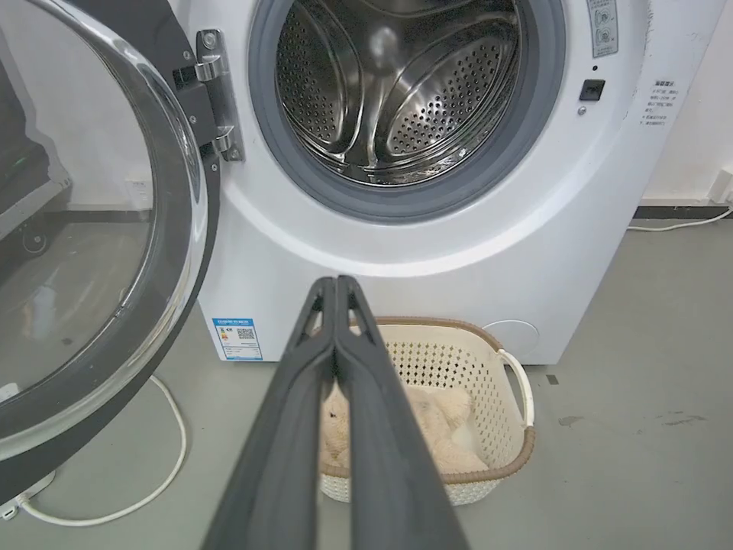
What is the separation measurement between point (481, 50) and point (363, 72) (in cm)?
21.9

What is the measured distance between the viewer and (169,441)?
589mm

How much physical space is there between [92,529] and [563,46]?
0.840 m

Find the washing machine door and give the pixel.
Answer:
[13, 253]

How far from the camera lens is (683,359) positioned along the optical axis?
72.7 centimetres

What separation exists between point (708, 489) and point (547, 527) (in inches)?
10.20

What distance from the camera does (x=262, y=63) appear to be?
38.7cm

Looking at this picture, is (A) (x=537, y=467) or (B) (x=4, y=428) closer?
(B) (x=4, y=428)

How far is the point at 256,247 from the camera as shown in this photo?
20.21 inches

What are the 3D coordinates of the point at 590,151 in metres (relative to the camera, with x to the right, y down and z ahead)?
(0.264, -0.146, 0.447)

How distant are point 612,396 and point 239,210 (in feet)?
2.265

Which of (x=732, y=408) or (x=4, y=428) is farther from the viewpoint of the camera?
(x=732, y=408)

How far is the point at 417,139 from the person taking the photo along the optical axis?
776 mm

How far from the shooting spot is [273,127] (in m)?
0.429

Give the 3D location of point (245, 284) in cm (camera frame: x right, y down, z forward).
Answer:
(-18.5, 1.5, 55.8)

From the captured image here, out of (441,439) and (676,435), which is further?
(676,435)

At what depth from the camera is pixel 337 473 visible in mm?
409

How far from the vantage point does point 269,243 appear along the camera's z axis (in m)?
0.510
